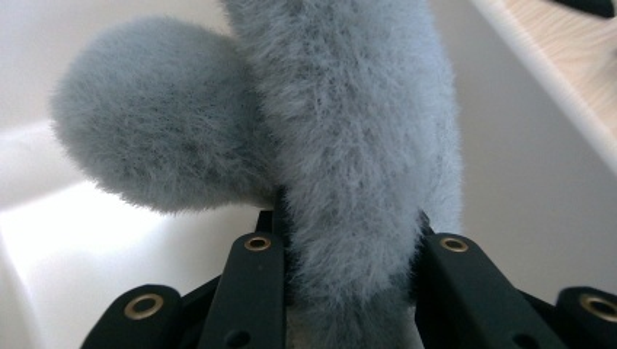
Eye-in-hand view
Please identify which of the mitten at pixel column 364, row 167 and the bin wall at pixel column 524, row 159 is nearest the camera.
1) the mitten
2) the bin wall

1)

the depth at point column 140, row 249?
1) 0.087 m
2) 0.406 m
3) 0.040 m
4) 0.188 m

4)

Determine whether point column 568, row 154 is positioned at a distance of less than 0.15 m from the camera.
1) No
2) Yes

1)

For this photo, is point column 239, row 323 or point column 205, row 253 closer to the camera?
1) point column 239, row 323
2) point column 205, row 253

1)

